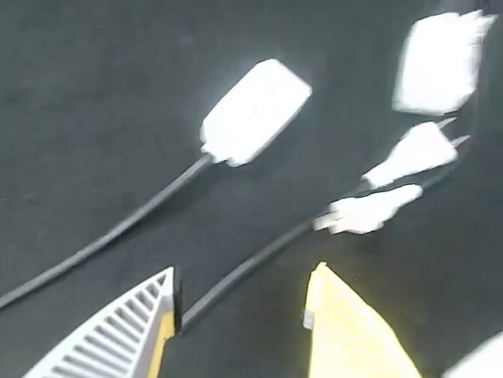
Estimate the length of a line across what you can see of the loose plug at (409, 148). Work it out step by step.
Real size: about 2.1 cm
Edge pixels: (404, 135), (418, 172)
Size in the image = sqrt((418 - 404)^2 + (172 - 135)^2) = 40 px
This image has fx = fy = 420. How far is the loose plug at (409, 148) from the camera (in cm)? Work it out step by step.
Distance = focal length * real size / size in the image = 420 * 2.1 / 40 = 22.1 cm
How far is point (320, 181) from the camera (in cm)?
22.3
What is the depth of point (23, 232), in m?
0.202
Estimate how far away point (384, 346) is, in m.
0.091
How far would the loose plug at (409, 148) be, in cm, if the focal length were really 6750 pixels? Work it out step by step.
Distance = focal length * real size / size in the image = 6750 * 2.1 / 40 = 354.4 cm
